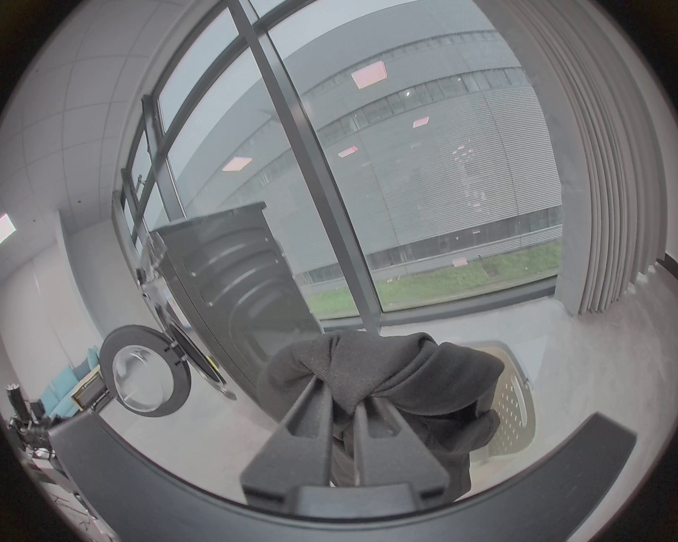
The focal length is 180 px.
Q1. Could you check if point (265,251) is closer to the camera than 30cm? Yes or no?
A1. No.

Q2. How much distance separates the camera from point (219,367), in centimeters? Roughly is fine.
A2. Around 39cm.

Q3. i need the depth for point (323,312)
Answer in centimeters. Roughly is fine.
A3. Around 124cm.

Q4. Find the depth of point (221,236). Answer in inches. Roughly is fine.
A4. Around 18in.

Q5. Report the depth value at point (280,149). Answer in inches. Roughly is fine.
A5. Around 34in.

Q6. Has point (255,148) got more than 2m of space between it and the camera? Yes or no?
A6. No.

